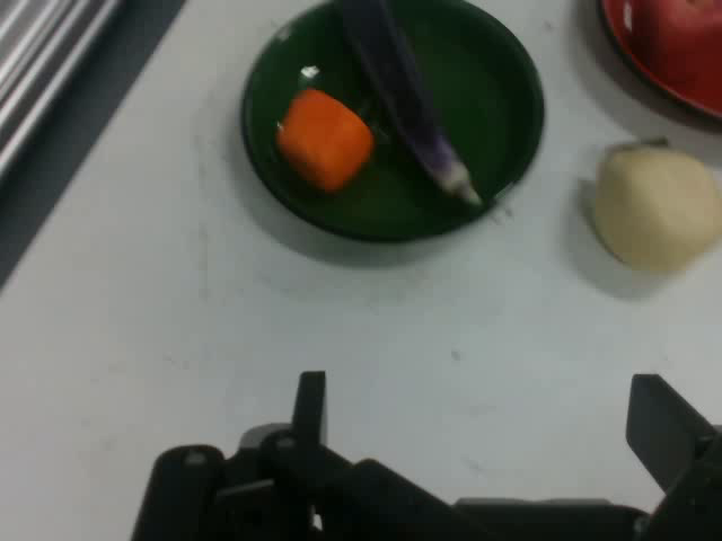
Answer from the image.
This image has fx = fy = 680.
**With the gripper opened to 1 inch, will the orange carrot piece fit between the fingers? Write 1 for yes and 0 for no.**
0

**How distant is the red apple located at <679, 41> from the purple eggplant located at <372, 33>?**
9.0 inches

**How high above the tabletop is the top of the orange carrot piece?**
2.2 inches

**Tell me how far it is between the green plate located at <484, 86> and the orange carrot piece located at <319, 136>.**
5.9 inches

